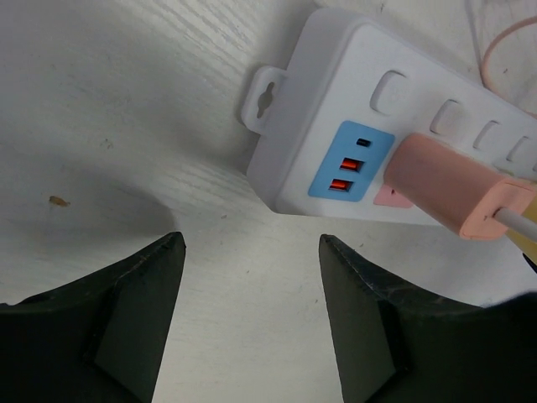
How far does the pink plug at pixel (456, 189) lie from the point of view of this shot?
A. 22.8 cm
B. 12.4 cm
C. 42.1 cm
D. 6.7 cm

B

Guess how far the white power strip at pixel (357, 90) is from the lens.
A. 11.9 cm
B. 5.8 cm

A

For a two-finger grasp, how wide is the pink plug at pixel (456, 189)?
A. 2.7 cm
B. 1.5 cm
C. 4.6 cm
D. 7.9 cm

A

